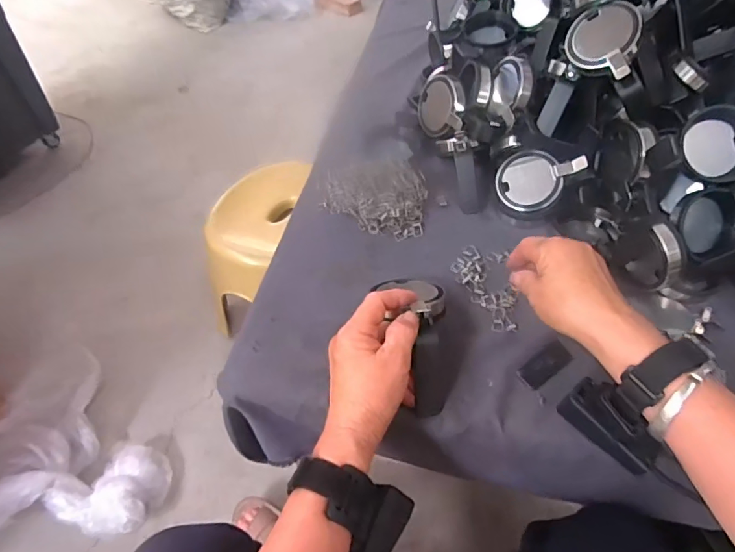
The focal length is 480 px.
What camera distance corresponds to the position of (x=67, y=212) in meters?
1.342

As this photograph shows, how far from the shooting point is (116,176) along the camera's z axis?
4.656ft

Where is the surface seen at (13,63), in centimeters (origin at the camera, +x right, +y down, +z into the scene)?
(-91.7, -55.1, 129.8)

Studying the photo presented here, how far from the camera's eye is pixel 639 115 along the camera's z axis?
47.2 centimetres

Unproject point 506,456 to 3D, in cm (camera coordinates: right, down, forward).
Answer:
(11.8, 15.2, 40.5)

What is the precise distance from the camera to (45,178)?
142.7 centimetres

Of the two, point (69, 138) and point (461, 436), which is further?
point (69, 138)

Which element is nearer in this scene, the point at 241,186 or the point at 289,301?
the point at 289,301

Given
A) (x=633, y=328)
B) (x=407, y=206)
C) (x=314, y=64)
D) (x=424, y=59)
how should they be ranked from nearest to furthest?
1. (x=633, y=328)
2. (x=407, y=206)
3. (x=424, y=59)
4. (x=314, y=64)

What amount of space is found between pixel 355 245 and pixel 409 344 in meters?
0.191

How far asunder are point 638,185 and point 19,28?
266.2 cm

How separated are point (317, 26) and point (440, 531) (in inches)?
76.00

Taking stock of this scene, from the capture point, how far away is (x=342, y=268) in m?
0.515

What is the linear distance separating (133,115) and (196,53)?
413 mm

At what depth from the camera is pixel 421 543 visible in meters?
0.766

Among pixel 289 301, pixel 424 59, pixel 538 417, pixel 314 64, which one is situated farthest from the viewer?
pixel 314 64

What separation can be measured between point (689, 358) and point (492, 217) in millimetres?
279

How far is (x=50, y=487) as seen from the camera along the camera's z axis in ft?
2.654

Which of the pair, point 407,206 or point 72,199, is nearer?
point 407,206

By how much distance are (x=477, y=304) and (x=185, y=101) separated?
59.36 inches

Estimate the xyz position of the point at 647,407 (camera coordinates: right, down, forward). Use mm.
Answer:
(189, 89, 319)

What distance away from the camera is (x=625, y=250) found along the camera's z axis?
18.79 inches

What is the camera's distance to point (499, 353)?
0.435 meters
